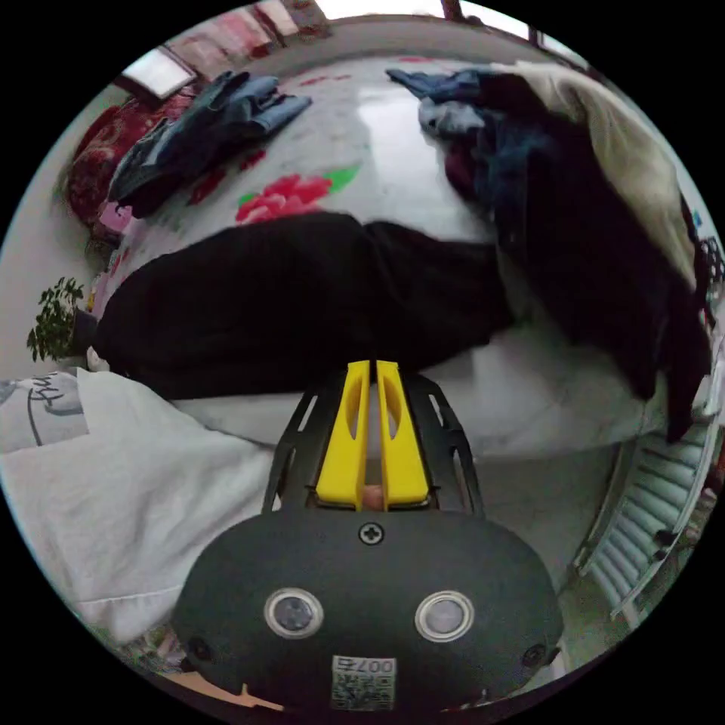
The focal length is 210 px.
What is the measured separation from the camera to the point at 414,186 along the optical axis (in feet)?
0.752

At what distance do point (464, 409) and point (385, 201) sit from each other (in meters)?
0.288

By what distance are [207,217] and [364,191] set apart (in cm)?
37.1

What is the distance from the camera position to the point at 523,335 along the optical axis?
0.204 metres

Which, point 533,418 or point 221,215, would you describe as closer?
point 533,418

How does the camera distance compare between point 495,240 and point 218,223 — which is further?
point 218,223

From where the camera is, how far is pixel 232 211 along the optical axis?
0.302 metres

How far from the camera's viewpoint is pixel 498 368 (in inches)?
8.23

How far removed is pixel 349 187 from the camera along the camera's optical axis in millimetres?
249

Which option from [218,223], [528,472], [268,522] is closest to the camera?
[268,522]

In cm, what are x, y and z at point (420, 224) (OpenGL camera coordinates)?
(7.3, 18.4, -22.6)

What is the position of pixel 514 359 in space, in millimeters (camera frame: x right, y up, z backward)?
(174, 12, -205)

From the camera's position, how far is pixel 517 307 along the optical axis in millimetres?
197

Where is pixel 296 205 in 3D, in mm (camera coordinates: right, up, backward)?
(-106, 262, -267)

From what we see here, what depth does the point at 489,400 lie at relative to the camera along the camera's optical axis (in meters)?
0.209

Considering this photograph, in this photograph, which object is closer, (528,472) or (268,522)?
(268,522)

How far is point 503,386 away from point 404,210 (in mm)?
252

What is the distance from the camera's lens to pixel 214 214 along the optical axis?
316 millimetres

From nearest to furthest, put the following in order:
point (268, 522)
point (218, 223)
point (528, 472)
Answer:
1. point (268, 522)
2. point (528, 472)
3. point (218, 223)

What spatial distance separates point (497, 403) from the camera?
20.8cm

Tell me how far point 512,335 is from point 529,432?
11.6 cm

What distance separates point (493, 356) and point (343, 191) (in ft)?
1.016

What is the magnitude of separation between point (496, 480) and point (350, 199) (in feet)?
1.375
